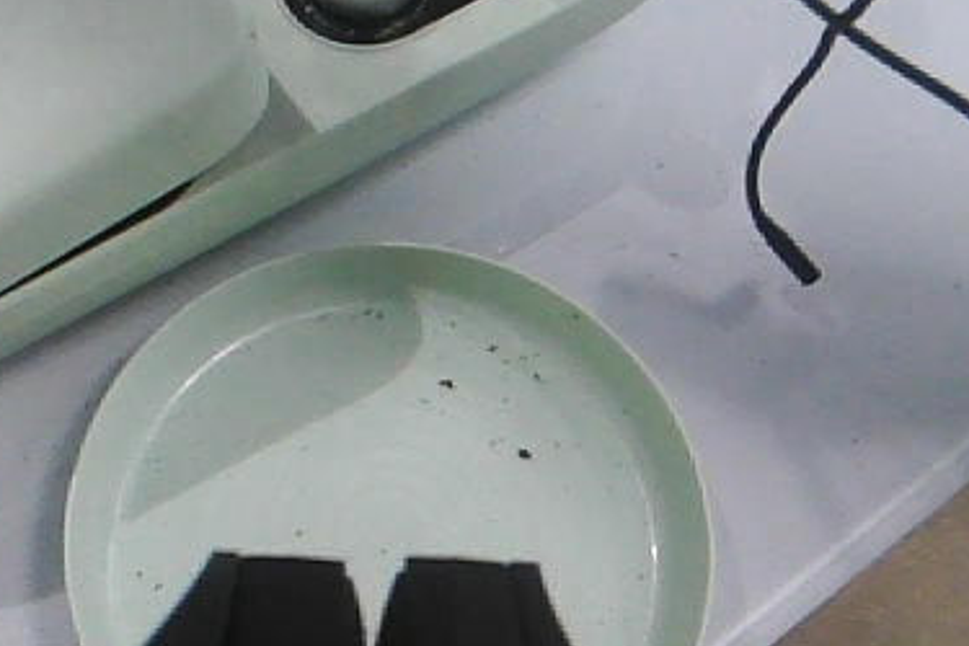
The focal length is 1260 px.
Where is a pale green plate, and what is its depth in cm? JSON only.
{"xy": [365, 406], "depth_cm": 39.6}
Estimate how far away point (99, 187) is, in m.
0.332
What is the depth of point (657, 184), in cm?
44.5
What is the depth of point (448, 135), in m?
0.450
